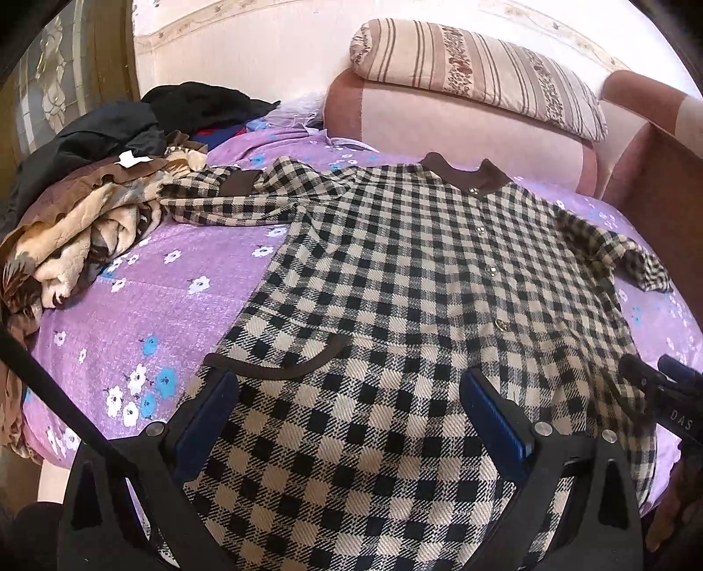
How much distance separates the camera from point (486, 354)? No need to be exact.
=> 18 centimetres.
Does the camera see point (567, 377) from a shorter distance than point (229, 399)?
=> No.
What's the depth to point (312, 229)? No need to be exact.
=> 28 centimetres.
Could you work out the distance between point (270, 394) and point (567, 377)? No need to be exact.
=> 23 centimetres.
